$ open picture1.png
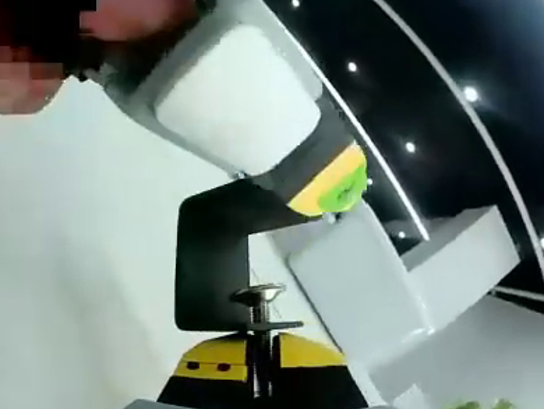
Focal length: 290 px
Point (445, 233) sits 2897 millimeters from the camera.
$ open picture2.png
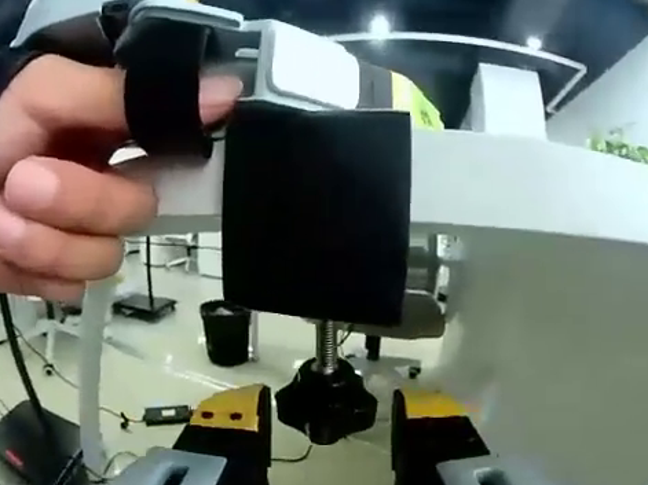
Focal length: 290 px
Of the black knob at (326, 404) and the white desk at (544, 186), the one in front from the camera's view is the white desk.
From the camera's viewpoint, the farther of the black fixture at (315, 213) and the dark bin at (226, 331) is the dark bin.
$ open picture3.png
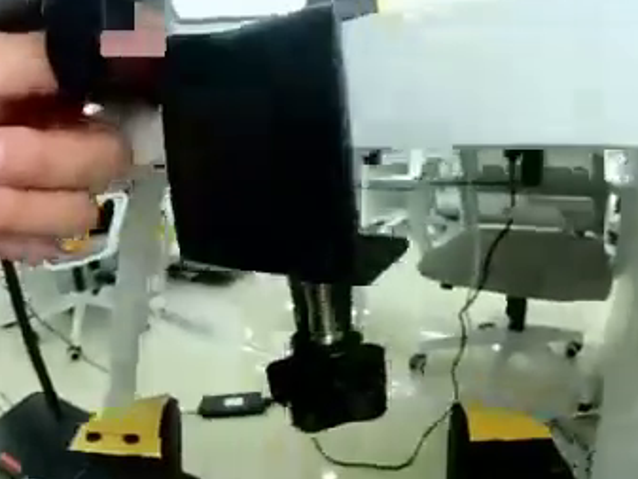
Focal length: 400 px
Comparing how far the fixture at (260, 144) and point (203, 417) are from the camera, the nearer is the fixture at (260, 144).
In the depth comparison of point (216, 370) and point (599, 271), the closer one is point (599, 271).
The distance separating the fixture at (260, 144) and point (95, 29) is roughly 51 millimeters.
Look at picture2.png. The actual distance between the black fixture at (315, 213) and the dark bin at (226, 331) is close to 1411 millimeters.
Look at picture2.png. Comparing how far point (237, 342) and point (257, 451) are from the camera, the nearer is point (257, 451).
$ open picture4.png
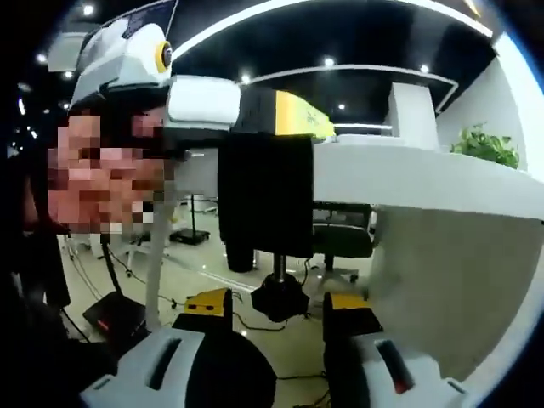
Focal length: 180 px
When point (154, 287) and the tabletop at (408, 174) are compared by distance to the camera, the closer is the tabletop at (408, 174).
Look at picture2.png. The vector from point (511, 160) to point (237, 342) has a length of 1477 millimeters.
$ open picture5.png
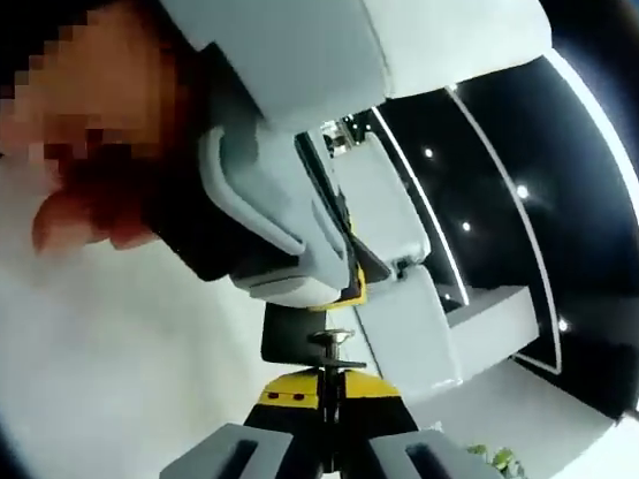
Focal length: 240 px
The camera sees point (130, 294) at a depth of 82 millimeters.
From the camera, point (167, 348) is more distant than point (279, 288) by 33 millimeters.
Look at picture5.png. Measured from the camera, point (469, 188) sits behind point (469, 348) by 1061 millimeters.
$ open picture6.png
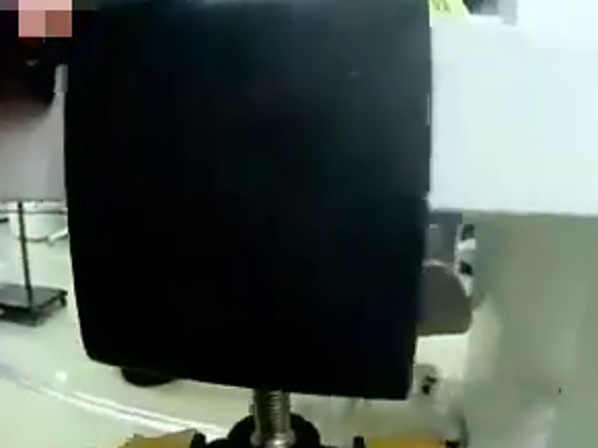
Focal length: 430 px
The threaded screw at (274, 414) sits 94 millimeters from the camera.
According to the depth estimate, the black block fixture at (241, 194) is 55 millimeters from the camera.
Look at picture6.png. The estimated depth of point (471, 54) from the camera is 48 millimeters.
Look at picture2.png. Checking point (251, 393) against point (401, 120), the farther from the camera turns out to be point (251, 393).
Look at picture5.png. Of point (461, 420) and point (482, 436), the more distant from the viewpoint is point (461, 420).
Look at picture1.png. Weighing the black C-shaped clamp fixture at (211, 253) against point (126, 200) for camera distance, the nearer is the black C-shaped clamp fixture at (211, 253).
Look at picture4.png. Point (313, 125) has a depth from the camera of 93 millimeters.
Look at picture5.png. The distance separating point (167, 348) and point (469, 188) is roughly 4168 millimeters.
